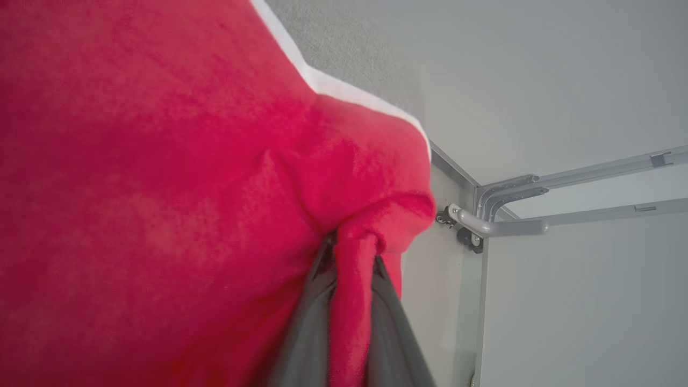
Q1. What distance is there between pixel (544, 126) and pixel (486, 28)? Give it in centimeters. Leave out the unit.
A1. 27.8

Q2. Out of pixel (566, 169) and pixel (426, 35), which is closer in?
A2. pixel (426, 35)

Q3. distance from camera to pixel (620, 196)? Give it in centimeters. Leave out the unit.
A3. 62.3

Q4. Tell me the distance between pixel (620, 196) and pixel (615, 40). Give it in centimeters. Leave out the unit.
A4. 40.7

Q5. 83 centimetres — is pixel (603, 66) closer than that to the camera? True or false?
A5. true

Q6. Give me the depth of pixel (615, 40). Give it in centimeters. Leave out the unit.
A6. 39.8

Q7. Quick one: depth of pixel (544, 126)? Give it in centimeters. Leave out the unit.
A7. 58.0

